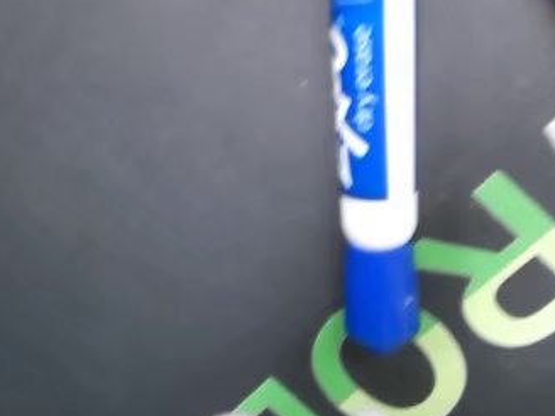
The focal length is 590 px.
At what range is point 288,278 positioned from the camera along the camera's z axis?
0.506 ft

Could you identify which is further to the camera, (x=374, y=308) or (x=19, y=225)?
(x=19, y=225)

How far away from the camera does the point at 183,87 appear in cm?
14.1

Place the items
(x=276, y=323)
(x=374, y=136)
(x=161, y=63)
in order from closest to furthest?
(x=374, y=136), (x=161, y=63), (x=276, y=323)

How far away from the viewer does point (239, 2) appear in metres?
0.130

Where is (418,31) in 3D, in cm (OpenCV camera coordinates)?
(3.1, -3.8, 12.4)

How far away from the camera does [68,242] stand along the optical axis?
16.5cm

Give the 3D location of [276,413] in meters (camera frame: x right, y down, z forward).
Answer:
(0.000, 0.058, 0.171)

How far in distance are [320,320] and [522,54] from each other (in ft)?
0.271

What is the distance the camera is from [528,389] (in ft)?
0.492

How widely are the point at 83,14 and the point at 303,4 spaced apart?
0.053m

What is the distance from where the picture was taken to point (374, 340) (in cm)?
13.5

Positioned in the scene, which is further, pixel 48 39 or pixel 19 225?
pixel 19 225

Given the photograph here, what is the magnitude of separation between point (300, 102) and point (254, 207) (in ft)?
0.098

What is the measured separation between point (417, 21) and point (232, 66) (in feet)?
0.143

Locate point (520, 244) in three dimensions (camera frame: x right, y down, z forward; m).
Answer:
(0.057, 0.009, 0.136)

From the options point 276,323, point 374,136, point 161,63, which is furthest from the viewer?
point 276,323

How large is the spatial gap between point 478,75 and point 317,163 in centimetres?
4.2

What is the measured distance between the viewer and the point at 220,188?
149mm

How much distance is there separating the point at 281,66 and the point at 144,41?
33 mm

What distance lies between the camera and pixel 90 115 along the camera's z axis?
0.491 feet

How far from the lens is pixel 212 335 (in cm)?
16.6
